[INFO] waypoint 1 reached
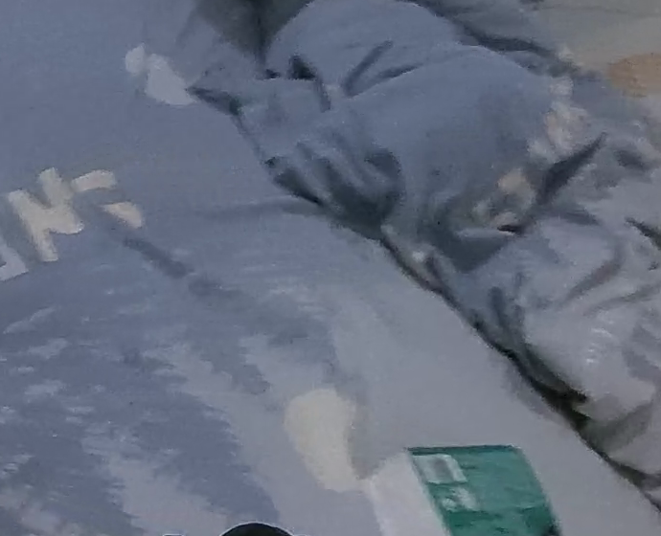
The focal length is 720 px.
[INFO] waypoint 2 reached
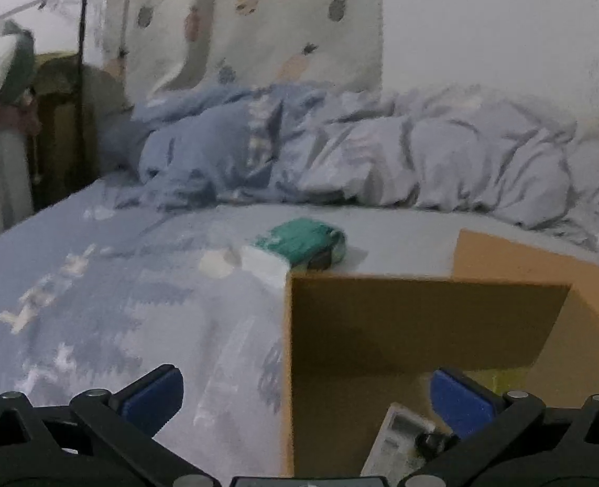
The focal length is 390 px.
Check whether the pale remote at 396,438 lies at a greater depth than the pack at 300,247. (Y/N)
N
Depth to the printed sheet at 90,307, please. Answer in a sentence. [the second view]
Measured from the camera, the printed sheet at 90,307 is 43.0 cm away.
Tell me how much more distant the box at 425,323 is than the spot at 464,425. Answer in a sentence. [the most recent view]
Taking the spot at 464,425 as the reference, the box at 425,323 is farther away by 21.2 cm.
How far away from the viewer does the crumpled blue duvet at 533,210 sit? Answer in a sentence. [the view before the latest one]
Measured from the camera, the crumpled blue duvet at 533,210 is 77.4 cm away.
